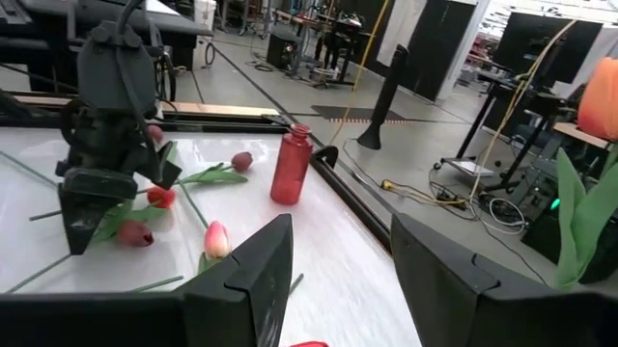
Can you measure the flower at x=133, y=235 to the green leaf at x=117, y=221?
4.3 centimetres

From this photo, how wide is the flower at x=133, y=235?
4.3 centimetres

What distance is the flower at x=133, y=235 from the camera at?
36.4 centimetres

